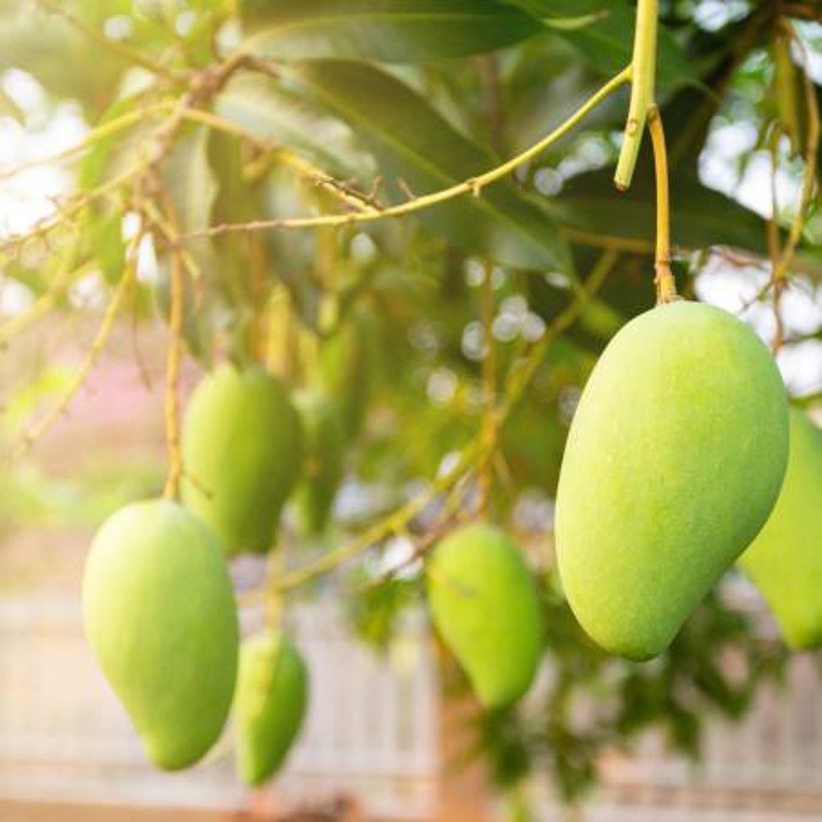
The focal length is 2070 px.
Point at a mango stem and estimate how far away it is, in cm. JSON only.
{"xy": [661, 212], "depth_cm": 69.1}
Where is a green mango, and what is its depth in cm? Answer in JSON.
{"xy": [665, 471], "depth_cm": 67.5}
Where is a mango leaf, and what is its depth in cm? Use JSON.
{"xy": [435, 165], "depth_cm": 97.1}
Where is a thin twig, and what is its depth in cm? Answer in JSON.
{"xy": [433, 196], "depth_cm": 73.2}
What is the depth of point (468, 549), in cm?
104.3
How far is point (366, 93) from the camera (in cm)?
101.6
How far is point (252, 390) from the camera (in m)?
1.099
